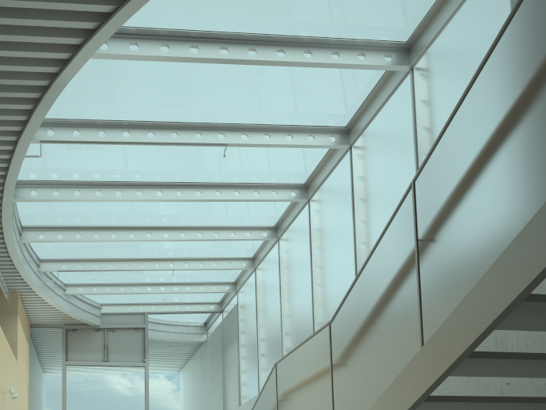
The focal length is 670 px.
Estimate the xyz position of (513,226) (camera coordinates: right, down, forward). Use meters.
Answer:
(1.07, 0.11, 3.19)

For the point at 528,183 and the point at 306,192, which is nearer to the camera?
the point at 528,183

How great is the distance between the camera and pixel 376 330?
4.43m

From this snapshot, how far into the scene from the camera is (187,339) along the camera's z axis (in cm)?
1670

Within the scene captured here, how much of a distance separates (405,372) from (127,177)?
7123mm

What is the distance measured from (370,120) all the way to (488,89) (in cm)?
558

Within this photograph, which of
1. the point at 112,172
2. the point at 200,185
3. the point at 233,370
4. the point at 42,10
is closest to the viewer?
the point at 42,10

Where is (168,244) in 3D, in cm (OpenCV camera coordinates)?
(-195, 69, 1302)

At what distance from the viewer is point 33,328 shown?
623 inches

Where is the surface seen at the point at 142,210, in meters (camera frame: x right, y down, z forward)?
(-2.14, 0.08, 11.47)

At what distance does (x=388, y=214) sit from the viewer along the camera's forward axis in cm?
831

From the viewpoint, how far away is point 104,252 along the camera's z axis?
43.0 ft

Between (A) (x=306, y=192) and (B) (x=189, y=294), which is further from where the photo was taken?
(B) (x=189, y=294)

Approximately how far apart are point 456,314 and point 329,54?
4.95 metres

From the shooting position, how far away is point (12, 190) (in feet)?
29.4

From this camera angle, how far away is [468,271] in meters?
3.48

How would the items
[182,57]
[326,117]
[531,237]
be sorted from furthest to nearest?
[326,117] → [182,57] → [531,237]

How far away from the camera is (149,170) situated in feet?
33.3

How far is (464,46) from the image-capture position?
719 cm

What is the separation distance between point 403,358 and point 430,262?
23.4 inches

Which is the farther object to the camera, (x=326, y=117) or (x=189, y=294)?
(x=189, y=294)

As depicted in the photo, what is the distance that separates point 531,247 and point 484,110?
2.75 ft

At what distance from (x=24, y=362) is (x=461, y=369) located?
1239 centimetres
